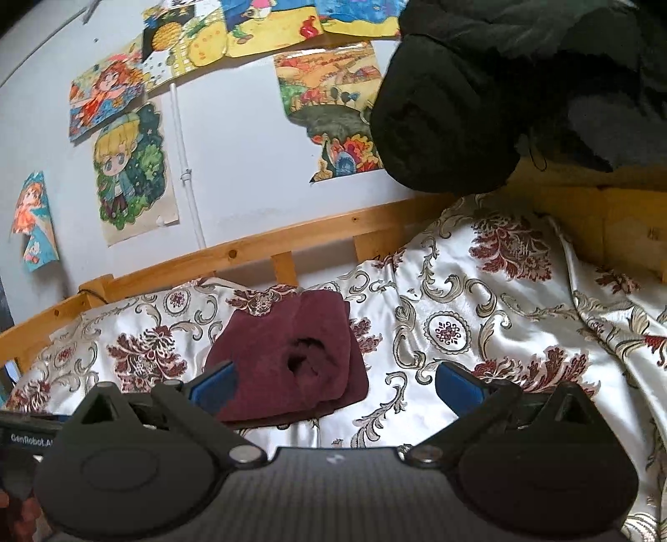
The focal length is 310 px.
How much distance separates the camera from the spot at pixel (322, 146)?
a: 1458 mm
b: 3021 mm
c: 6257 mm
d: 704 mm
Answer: d: 704 mm
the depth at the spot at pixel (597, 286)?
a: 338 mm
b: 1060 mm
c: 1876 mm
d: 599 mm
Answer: a: 338 mm
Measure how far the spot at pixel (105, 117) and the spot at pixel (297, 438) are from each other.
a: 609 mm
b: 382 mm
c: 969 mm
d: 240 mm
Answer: c: 969 mm
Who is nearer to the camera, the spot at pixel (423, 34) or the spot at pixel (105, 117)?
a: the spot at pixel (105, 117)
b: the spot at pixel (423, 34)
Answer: b: the spot at pixel (423, 34)
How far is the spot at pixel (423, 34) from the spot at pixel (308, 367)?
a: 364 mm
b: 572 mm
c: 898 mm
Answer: b: 572 mm
